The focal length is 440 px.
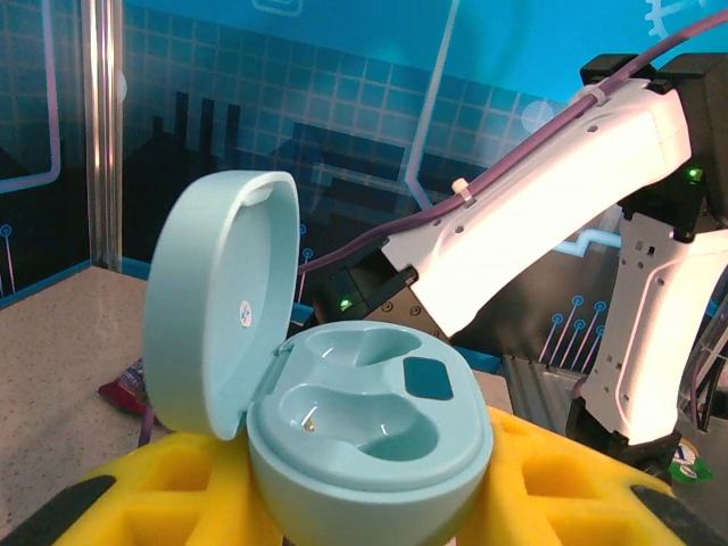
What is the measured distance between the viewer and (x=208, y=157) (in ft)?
2.36

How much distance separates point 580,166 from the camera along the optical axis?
245 millimetres

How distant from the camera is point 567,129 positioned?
0.26 meters

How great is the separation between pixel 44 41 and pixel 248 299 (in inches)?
28.49

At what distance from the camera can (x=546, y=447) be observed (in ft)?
0.22

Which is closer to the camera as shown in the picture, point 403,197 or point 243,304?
point 243,304

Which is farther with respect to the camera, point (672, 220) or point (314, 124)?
point (314, 124)

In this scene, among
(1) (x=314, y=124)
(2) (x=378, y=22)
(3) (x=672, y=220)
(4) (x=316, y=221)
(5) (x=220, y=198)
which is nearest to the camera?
(5) (x=220, y=198)

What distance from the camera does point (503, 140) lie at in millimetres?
639

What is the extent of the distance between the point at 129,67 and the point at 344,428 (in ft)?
2.60

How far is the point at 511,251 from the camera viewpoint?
255 millimetres

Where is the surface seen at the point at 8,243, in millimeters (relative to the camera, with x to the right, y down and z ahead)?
(-502, -40, 618)

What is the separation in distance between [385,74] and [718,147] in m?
0.48

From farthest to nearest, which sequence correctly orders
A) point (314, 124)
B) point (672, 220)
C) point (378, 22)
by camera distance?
point (314, 124)
point (378, 22)
point (672, 220)

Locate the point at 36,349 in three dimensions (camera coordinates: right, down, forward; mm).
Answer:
(-396, 94, 531)

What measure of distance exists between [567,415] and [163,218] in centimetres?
72.2

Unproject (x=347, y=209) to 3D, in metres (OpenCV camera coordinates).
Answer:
(-0.026, -0.100, 0.713)

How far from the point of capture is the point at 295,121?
26.59 inches

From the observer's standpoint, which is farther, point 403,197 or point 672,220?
point 403,197

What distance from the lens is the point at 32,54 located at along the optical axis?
0.58 metres

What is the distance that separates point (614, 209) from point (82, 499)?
2.372ft

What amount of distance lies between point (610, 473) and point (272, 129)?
27.34 inches

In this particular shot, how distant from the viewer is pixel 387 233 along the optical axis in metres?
0.29
